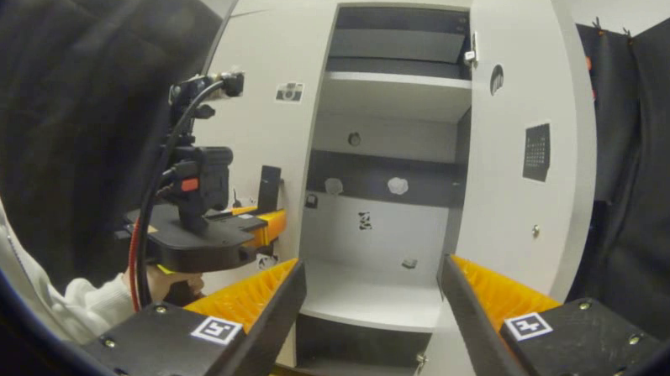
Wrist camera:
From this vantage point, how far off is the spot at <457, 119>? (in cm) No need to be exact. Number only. 49
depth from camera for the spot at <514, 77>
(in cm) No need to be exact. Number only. 15
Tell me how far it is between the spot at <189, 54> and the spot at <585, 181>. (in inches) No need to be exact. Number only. 43
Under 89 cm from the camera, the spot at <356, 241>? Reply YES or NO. YES
